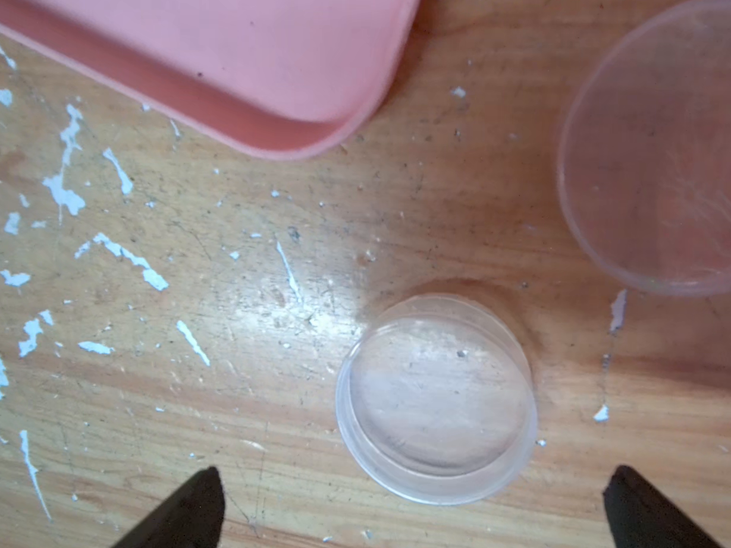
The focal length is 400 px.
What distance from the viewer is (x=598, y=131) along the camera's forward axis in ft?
0.315

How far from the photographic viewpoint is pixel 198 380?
0.548 feet

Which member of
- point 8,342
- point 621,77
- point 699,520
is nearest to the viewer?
point 621,77

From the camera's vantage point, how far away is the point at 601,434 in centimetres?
12.1

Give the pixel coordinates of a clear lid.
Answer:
[437, 403]

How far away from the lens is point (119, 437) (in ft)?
0.628

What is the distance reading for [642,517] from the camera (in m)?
0.077

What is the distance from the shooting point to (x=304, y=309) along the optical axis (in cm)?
14.2

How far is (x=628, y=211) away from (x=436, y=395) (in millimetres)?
80

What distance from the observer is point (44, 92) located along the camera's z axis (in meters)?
0.148

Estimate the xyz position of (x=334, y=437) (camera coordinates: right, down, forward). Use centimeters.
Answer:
(-1.0, 5.7, 15.5)

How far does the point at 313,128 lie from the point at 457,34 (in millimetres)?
46

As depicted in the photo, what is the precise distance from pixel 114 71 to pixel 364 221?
83 mm

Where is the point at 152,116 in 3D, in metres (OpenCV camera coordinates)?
(-0.067, -0.048, 0.138)

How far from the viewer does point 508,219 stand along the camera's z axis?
11.1cm

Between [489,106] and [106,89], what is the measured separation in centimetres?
12.3

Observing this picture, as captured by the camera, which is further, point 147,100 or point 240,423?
point 240,423

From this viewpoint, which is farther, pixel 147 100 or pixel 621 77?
pixel 147 100
